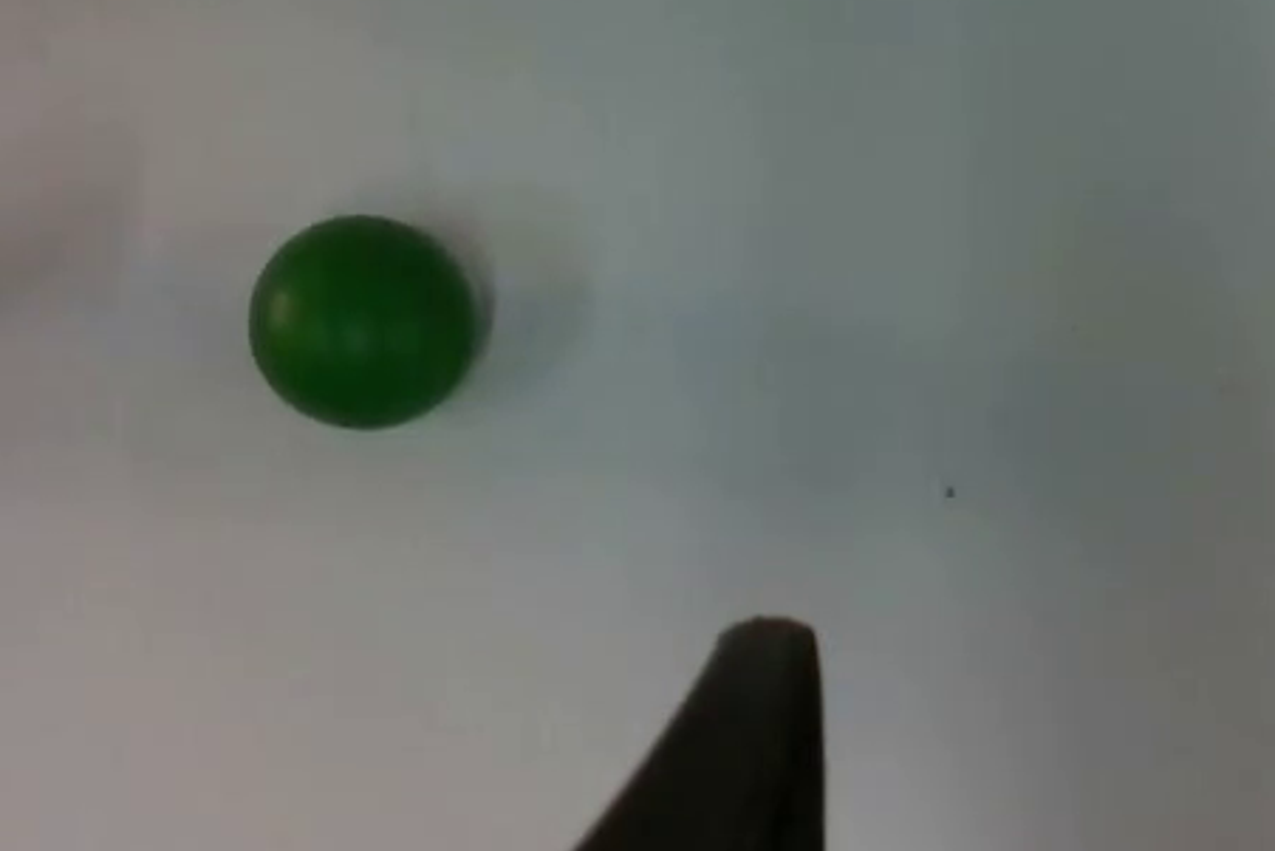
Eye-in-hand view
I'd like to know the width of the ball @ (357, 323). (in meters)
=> Edge to edge, the ball @ (357, 323) spans 0.044 m.
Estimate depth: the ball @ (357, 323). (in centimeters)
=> The ball @ (357, 323) appears at a camera distance of 34.5 cm.
